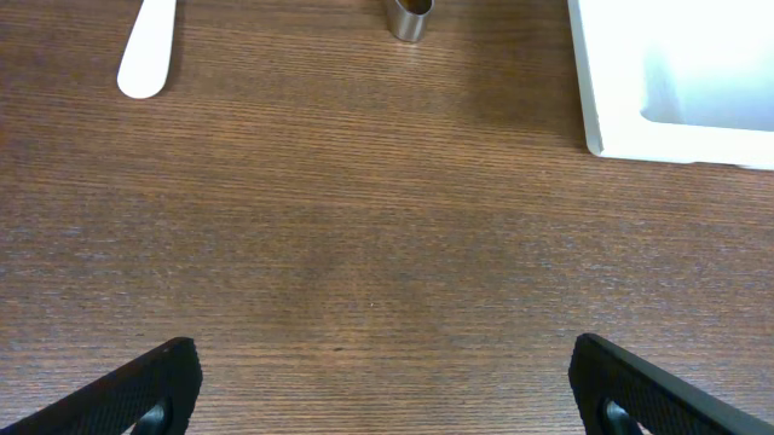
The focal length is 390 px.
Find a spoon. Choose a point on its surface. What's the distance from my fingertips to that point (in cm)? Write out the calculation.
Where the fingertips would meet: pixel (384, 357), depth ≈ 9.5 cm
Spoon: pixel (143, 70), depth ≈ 19.1 cm
Forward = object depth − fingertip depth = 19.1 − 9.5 = 9.6 cm
Right of the fingertips ≈ -11.9 cm
Down from the fingertips ≈ -10.7 cm
Distance = √(forward² + right² + down²) = √(9.6² + (-11.9)² + (-10.7)²) = 18.7 cm
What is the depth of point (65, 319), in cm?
16.0
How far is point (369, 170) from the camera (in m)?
0.190
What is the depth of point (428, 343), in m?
0.169
